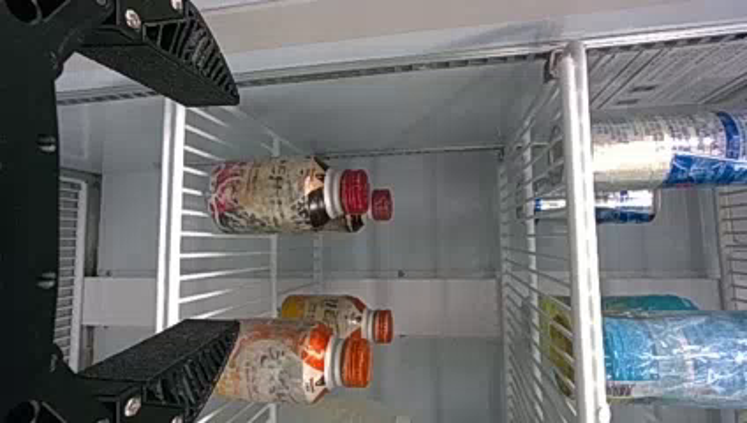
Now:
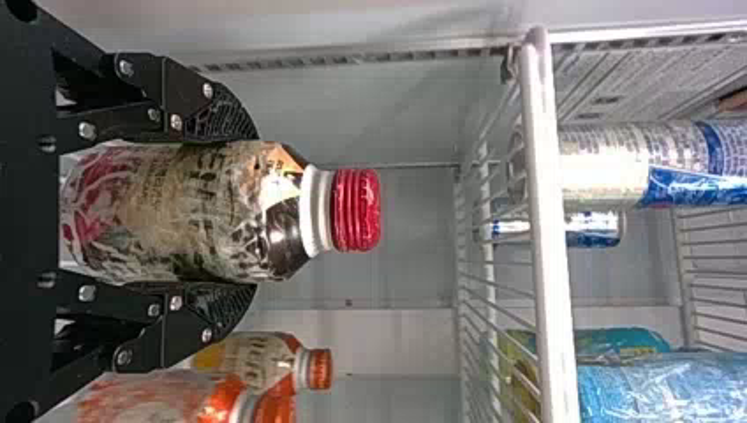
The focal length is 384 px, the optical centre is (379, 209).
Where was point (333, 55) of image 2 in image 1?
[401, 64]
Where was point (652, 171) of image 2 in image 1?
[675, 157]
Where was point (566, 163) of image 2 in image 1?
[599, 151]
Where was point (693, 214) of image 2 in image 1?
[733, 191]
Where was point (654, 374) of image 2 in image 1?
[672, 325]
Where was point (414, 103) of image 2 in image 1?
[466, 97]
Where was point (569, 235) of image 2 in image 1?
[605, 211]
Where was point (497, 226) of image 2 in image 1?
[539, 204]
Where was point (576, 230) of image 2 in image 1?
[613, 207]
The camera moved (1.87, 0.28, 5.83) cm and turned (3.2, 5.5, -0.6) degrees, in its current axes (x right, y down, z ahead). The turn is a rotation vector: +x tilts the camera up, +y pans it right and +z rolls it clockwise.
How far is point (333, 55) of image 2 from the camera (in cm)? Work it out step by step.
Match in image 1: (401, 64)
Lens distortion: small
Without the rotation = (401, 64) rotated by (-3.2, -5.5, 0.6) degrees = (365, 88)
Parallax in y = 88 − 55 = 33 px
Pixels from centre = 88 − 209 = -121 px
Depth = (focal length × move down − pixels from centre × move ahead) ÷ parallax = (384 × 0.28 − (-121) × 5.83) ÷ 33 = (107.52 − (-705.43)) ÷ 33 = 812.95 ÷ 33 = 24.6 cm
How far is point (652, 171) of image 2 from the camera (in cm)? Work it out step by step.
Match in image 1: (675, 157)
Lens distortion: small
Without the rotation = (675, 157) rotated by (-3.2, -5.5, 0.6) degrees = (619, 184)
Parallax in x = 619 − 652 = -33 px
Pixels from centre = 619 − 379 = 240 px
Depth = (focal length × move right − pixels from centre × move ahead) ÷ parallax = (384 × 1.87 − 240 × 5.83) ÷ (-33) = (718.08 − 1399.2) ÷ (-33) = -681.12 ÷ (-33) = 20.6 cm
